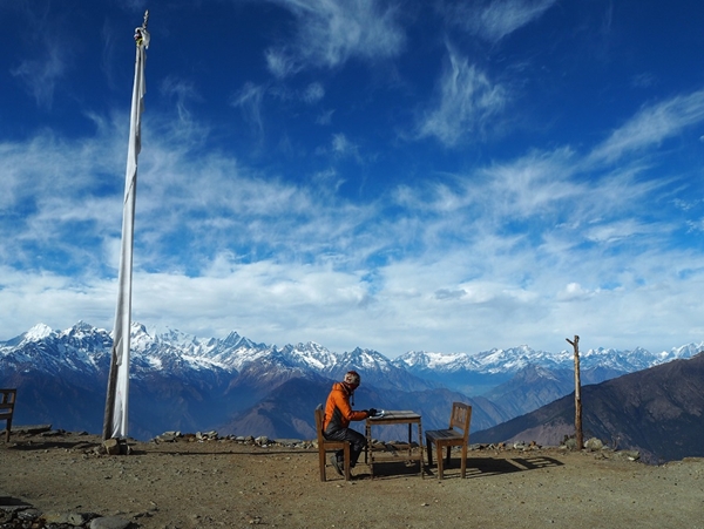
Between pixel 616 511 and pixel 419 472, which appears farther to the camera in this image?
pixel 419 472

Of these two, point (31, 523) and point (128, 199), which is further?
point (128, 199)

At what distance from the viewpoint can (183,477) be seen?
36.9 ft

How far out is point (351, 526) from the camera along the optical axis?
25.8ft

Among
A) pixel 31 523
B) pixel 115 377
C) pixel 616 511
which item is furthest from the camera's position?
pixel 115 377

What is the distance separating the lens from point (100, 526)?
7152mm

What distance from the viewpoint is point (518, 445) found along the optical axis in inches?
670

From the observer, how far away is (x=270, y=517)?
828cm

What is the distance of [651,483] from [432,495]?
5.52m

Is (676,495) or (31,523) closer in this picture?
(31,523)

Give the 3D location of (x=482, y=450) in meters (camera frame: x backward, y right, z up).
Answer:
(-16.09, 4.09, -5.83)

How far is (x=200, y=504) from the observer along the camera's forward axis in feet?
29.5

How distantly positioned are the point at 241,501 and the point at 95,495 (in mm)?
2615

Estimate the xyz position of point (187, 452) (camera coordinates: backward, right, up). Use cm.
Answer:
(-1485, -475, -541)

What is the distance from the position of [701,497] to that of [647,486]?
1.14 m

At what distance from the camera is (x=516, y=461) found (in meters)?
14.0

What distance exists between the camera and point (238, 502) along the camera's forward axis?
30.5 ft

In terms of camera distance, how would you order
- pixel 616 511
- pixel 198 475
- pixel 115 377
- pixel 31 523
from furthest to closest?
pixel 115 377
pixel 198 475
pixel 616 511
pixel 31 523

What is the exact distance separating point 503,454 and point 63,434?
14953mm

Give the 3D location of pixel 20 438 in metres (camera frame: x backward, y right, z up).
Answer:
(-16.66, -10.71, -5.61)

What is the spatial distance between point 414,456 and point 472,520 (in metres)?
5.42

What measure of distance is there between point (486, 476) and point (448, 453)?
136 centimetres

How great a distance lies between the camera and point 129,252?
14.6 meters
